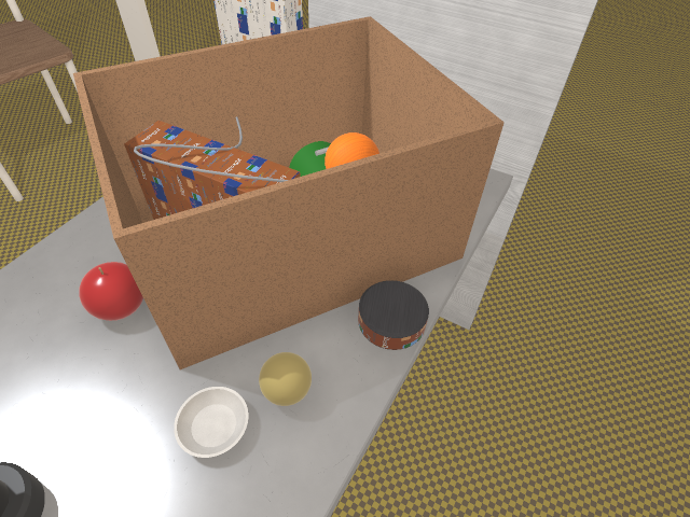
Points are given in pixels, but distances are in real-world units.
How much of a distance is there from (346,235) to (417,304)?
13.1 centimetres

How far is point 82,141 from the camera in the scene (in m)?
2.12

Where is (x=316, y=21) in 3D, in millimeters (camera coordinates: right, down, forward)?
(-63, -527, 1055)

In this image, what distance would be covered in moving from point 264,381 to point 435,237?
274mm

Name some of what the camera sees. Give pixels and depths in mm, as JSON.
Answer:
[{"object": "bowl", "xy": [210, 421], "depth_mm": 507}, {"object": "ball", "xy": [285, 378], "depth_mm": 488}, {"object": "can", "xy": [392, 315], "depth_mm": 564}]

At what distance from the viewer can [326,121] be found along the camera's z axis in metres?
0.77

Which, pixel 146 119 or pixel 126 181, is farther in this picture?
pixel 126 181

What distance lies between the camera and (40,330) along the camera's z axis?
1.913ft

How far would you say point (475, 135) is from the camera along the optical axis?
502 mm

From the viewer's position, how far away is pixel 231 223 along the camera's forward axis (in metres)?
0.43

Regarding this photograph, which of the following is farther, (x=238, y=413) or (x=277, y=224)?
(x=238, y=413)

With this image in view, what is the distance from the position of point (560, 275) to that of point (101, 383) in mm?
1516

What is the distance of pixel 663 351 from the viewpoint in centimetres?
145.8

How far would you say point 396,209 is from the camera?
527 mm

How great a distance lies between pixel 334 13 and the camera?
1.02 metres

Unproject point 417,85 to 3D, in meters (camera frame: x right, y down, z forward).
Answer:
(0.095, -0.225, 0.618)

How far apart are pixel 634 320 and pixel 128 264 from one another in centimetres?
159.7

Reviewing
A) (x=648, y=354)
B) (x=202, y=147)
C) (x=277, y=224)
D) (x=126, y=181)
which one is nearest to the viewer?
(x=277, y=224)
